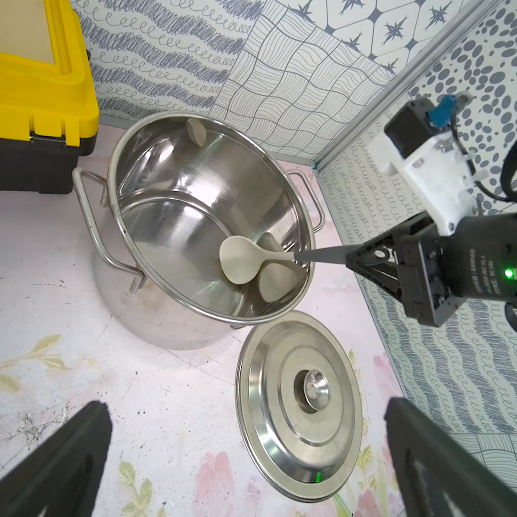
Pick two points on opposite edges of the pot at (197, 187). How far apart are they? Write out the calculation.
True size ≈ 24.7 cm
Edges: (159, 113), (239, 327)
Apparent size = √((239 − 159)² + (327 − 113)²) = 228 px
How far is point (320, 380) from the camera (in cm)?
48.3
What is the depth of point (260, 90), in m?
0.586
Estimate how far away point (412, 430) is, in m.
0.082
